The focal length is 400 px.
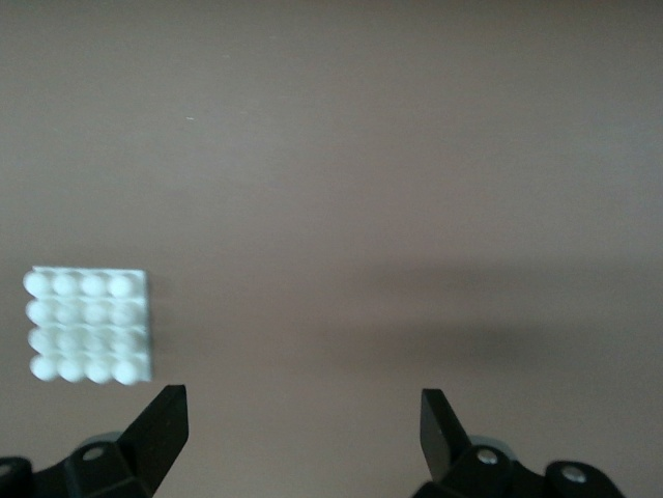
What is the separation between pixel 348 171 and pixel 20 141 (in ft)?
1.179

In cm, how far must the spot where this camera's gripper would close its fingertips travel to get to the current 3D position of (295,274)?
26.8

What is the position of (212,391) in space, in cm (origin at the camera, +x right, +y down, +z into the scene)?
(-13.8, 16.0, 45.3)

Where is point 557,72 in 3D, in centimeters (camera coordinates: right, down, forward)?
(21.6, -17.2, 38.3)

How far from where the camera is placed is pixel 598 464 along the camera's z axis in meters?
0.430

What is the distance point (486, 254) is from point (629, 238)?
0.141m

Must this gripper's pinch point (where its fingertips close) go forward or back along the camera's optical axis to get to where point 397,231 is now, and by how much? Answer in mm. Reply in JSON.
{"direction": "forward", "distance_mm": 250}

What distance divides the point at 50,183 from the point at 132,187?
9.4cm

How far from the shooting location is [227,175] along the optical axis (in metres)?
0.420

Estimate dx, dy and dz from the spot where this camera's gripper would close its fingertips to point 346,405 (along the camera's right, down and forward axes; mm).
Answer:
(24, 111, 279)

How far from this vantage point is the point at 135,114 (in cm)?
41.9

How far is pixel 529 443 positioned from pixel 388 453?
153 mm

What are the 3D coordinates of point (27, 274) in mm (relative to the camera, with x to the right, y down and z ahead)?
(-349, 27, 451)

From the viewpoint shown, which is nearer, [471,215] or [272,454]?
[471,215]

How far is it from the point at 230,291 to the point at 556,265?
13.45 inches

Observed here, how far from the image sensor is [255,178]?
418 millimetres

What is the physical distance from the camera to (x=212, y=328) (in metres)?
0.443

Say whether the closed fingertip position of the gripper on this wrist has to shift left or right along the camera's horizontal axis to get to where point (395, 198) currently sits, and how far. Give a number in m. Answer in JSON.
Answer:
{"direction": "right", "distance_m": 0.073}

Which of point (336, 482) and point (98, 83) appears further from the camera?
point (336, 482)

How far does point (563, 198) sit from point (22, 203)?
576 mm

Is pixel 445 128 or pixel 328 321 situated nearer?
pixel 445 128

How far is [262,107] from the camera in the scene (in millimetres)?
408

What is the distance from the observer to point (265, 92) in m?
0.406

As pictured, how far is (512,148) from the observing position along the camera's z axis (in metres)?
0.394

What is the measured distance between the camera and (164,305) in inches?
17.46
